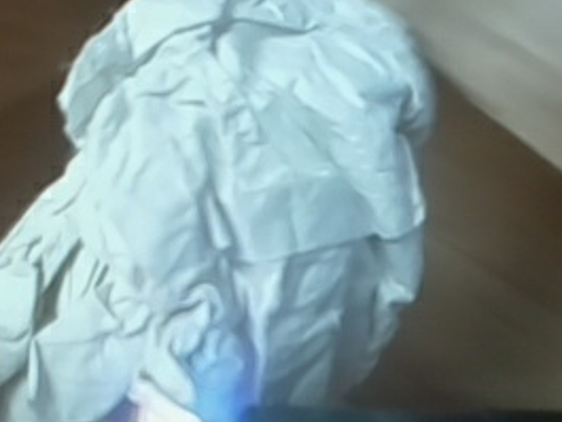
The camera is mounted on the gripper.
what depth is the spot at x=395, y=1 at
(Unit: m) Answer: 0.082 m.
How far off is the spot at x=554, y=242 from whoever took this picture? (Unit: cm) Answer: 16.4 cm.
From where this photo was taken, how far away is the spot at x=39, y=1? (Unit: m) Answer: 0.112 m.
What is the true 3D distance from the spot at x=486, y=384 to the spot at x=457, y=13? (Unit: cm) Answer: 10.2 cm.
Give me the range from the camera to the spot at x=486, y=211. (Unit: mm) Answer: 169 mm.
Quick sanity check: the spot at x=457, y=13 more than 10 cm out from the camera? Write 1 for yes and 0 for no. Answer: 0
